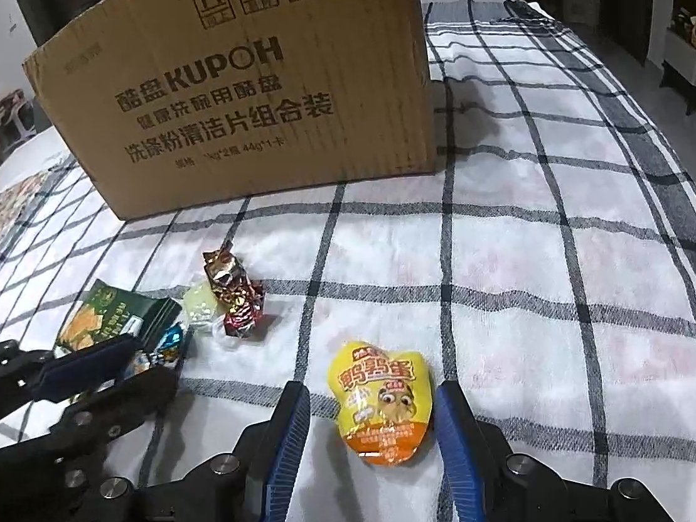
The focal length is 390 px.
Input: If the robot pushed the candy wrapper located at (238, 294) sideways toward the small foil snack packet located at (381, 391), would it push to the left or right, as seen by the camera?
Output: right
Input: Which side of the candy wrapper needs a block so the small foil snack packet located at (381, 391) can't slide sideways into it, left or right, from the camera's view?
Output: right
